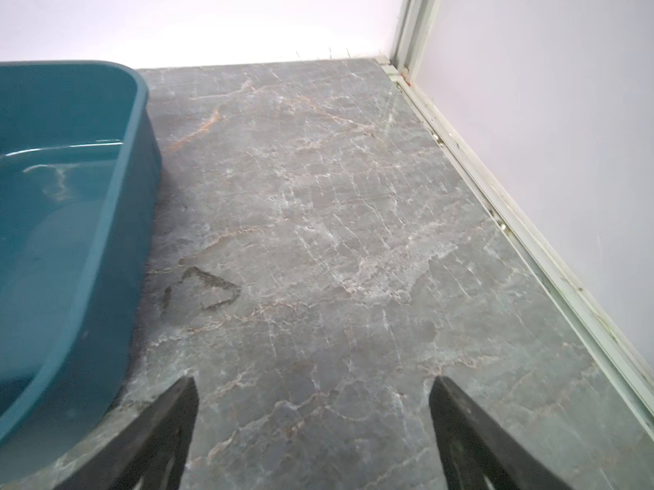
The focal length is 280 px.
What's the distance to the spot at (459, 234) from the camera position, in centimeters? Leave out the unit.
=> 22.5
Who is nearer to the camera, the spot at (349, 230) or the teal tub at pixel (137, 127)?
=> teal tub at pixel (137, 127)
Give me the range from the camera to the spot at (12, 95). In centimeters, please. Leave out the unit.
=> 18.9
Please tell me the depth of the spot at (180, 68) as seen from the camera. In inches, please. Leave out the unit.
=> 12.7
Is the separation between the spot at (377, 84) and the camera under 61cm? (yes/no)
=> Yes
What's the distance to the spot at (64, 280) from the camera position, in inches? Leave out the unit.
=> 6.6
